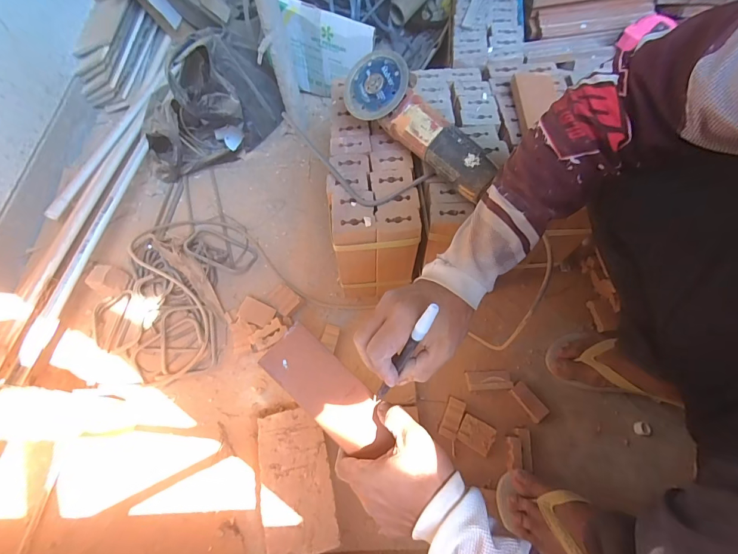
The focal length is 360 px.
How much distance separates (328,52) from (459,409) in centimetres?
81.3

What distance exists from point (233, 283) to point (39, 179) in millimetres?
523

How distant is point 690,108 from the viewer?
265 millimetres

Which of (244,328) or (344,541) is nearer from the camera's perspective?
(344,541)

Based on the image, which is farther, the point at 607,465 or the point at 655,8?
the point at 655,8

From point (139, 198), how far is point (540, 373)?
94.3cm

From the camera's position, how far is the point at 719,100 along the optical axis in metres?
0.248

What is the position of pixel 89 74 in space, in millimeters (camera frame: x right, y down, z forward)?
(-719, -519, 912)

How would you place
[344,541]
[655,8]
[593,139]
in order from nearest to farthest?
1. [593,139]
2. [344,541]
3. [655,8]

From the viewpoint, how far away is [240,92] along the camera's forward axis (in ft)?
2.576

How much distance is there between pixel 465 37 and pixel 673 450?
2.658 feet

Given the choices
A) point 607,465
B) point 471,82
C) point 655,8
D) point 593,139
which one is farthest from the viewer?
point 655,8

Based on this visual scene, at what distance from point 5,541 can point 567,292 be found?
3.351ft

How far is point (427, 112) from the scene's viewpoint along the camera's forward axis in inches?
19.62

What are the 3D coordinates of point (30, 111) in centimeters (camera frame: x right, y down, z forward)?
(-74.8, -36.6, 78.6)

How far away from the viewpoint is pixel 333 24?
0.762m

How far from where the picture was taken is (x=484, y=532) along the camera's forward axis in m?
0.280

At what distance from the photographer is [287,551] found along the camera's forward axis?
477 mm

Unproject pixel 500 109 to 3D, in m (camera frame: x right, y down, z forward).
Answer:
(0.224, -0.285, 0.605)

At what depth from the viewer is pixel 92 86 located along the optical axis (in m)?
0.917

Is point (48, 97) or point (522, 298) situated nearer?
point (522, 298)

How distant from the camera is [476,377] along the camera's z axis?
61.4 centimetres

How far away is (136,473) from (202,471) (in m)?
0.106
